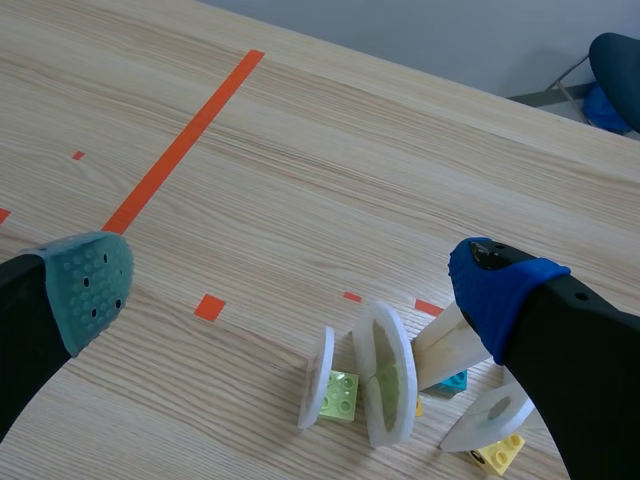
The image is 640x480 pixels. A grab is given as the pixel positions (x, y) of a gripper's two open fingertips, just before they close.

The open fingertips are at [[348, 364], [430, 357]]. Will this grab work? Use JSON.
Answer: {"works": true}

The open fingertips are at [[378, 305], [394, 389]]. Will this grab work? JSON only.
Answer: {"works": false, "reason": "finger_hits_object"}

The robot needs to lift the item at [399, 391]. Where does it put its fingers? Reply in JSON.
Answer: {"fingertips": [[350, 373], [431, 364]]}

